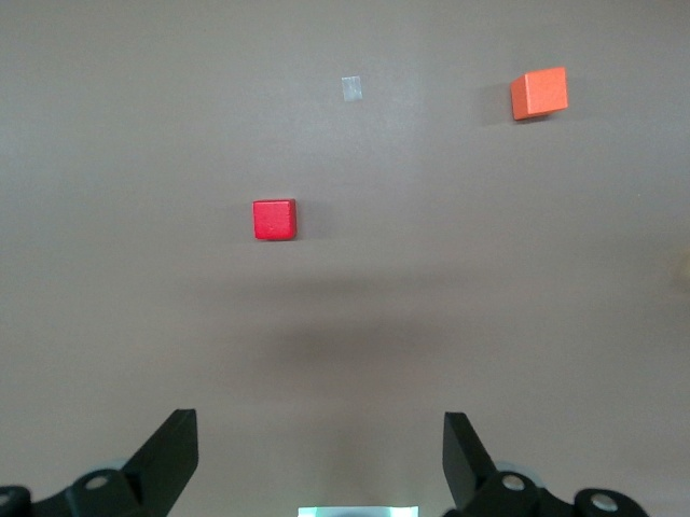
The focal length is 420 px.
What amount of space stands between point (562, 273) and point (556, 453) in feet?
0.961

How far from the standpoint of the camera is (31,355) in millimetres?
619

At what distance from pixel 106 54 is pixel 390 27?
14.62 inches

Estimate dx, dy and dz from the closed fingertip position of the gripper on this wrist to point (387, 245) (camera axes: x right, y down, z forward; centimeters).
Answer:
(6.5, -8.8, 42.4)

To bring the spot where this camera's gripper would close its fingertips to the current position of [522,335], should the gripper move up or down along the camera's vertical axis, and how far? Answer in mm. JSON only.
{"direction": "down", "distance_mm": 45}

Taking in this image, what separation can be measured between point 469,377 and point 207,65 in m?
0.572

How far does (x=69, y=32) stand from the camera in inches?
21.03

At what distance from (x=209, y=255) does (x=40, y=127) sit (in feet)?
0.917

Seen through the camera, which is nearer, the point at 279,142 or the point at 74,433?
the point at 279,142

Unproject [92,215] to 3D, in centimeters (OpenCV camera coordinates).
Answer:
(-35.8, -6.6, 57.9)

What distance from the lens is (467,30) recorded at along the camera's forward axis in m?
0.535

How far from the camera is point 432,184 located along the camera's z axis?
0.573 metres

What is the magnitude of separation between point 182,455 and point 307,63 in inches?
20.41

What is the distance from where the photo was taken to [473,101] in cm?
55.2

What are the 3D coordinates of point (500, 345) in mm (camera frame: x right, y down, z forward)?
(226, 122, 617)

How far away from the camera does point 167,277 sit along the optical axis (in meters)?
0.597

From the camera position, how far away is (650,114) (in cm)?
55.6

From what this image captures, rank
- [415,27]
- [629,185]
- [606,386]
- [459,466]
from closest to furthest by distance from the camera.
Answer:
[459,466], [415,27], [629,185], [606,386]

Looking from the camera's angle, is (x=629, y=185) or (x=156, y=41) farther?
(x=629, y=185)

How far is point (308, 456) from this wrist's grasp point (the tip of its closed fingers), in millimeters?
546

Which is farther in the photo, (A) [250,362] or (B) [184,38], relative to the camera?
(A) [250,362]

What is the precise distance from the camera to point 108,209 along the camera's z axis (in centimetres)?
57.8

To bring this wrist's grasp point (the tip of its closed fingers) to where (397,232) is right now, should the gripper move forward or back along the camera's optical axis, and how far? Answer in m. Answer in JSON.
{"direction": "forward", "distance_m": 0.421}

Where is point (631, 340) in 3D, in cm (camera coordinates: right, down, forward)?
(42.1, 11.6, 61.7)

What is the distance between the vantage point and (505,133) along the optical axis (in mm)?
560

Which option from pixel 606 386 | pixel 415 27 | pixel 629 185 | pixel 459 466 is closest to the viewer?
pixel 459 466

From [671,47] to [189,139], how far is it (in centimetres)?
64.4
